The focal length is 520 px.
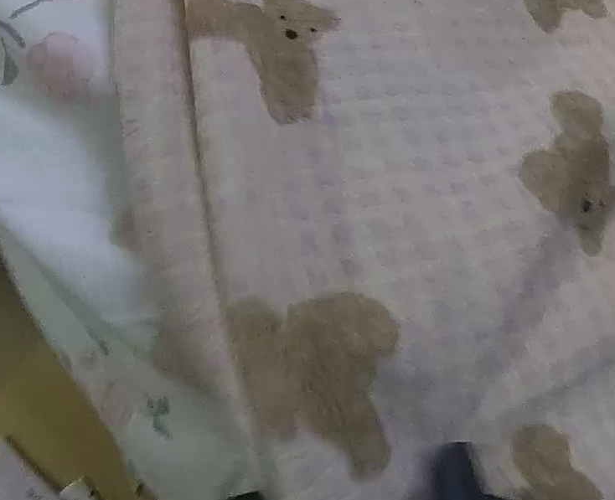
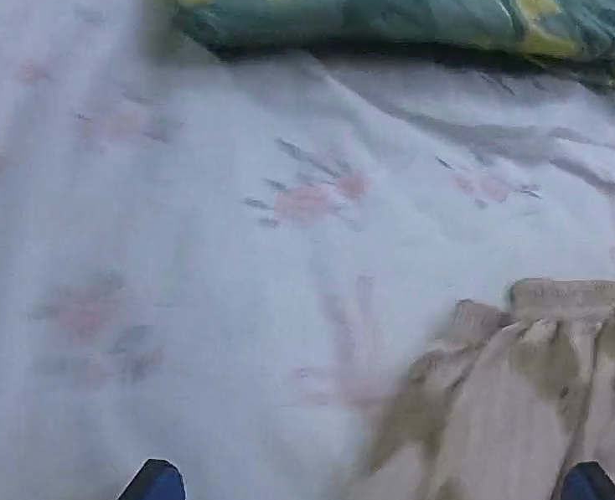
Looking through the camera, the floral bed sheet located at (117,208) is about 21cm away.
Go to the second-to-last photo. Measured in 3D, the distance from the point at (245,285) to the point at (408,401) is 4cm.
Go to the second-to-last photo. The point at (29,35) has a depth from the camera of 11cm.
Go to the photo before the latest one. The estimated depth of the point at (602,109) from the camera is 13cm.
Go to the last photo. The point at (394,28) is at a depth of 25cm.
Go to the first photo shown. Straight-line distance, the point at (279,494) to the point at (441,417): 4cm.
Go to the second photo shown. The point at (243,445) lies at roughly 16cm from the camera.
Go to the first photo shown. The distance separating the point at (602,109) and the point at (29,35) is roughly 16cm.
